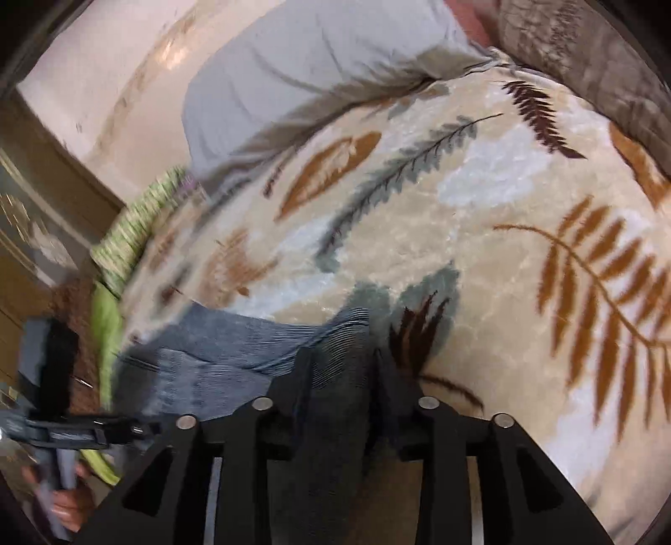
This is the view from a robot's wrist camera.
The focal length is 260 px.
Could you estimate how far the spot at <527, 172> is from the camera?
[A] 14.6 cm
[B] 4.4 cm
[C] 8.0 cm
[A] 14.6 cm
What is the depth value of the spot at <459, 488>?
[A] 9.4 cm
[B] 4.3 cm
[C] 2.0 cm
[B] 4.3 cm
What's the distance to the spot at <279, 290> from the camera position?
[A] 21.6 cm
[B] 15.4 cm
[A] 21.6 cm
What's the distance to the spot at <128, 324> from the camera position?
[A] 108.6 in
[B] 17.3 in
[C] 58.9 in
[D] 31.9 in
[B] 17.3 in
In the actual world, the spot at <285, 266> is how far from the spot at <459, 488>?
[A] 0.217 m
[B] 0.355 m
[A] 0.217 m
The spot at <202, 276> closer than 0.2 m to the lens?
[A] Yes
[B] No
[B] No
